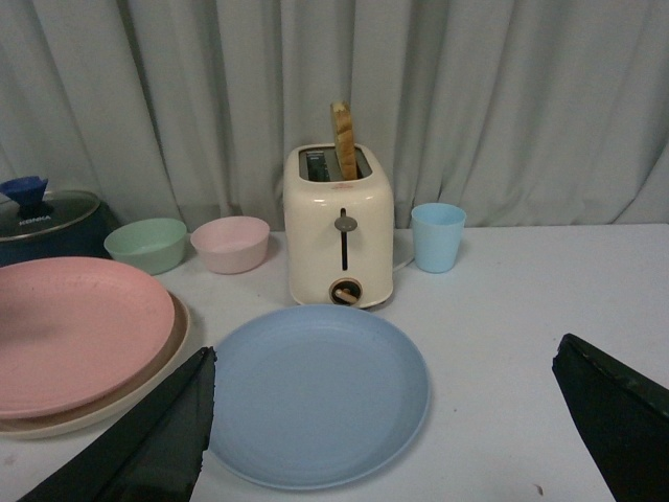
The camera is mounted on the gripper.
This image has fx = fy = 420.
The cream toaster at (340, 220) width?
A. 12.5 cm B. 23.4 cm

A. 12.5 cm

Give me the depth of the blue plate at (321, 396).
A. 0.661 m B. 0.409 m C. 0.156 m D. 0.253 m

B. 0.409 m

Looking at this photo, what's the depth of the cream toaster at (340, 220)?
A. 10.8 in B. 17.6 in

B. 17.6 in

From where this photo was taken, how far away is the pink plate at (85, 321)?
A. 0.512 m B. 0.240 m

A. 0.512 m

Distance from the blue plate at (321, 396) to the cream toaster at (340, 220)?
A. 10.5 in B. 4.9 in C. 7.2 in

C. 7.2 in

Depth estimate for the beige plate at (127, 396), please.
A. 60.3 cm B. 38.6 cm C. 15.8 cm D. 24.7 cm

B. 38.6 cm

